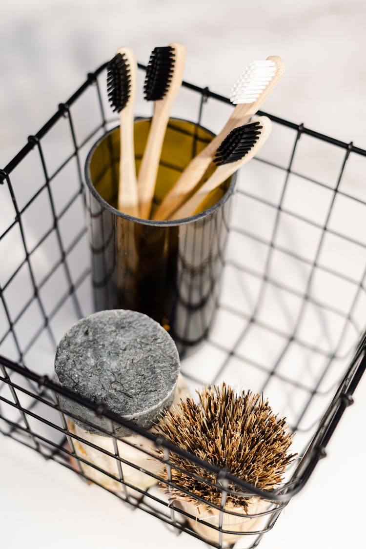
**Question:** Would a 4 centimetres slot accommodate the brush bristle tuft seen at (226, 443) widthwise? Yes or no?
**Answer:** No.

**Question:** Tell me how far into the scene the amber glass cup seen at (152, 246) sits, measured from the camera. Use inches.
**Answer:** 19.3 inches.

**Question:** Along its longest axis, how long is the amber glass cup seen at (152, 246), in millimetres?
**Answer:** 113 millimetres.

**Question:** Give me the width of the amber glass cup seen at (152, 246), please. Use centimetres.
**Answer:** 6.7 centimetres.

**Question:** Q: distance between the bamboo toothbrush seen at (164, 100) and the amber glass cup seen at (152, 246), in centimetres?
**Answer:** 6.8 centimetres.

